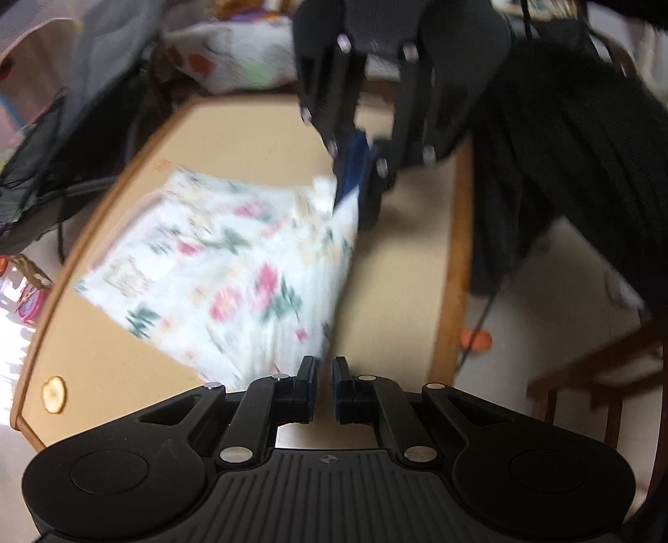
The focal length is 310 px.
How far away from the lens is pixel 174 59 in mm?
800

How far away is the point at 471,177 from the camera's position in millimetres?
265

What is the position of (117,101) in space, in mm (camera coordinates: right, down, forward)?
(-465, -410, 471)

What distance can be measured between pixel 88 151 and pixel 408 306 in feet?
2.230

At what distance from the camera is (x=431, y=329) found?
206mm

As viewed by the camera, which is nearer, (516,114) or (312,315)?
(312,315)

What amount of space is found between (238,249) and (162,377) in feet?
0.372

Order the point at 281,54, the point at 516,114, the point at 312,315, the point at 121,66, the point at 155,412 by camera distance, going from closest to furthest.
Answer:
the point at 155,412 < the point at 312,315 < the point at 516,114 < the point at 121,66 < the point at 281,54

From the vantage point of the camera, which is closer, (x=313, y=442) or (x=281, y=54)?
(x=313, y=442)

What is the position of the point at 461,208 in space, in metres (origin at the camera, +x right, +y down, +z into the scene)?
(0.114, -0.071, 0.248)

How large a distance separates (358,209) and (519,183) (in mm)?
230

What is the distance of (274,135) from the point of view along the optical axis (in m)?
0.317

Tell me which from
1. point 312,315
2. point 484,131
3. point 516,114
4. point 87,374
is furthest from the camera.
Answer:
point 484,131

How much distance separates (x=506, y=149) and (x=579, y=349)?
821 mm

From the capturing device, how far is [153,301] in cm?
20.8

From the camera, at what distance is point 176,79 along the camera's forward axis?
34.56 inches

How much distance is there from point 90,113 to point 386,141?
64.3 cm

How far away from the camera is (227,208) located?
0.794ft

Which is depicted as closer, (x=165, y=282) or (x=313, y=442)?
(x=313, y=442)

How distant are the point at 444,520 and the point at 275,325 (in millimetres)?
149

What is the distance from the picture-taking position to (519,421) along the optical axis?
0.066m

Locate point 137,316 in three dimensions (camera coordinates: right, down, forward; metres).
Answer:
(-0.145, 0.020, 0.205)

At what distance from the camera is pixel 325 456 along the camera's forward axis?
2.37 inches
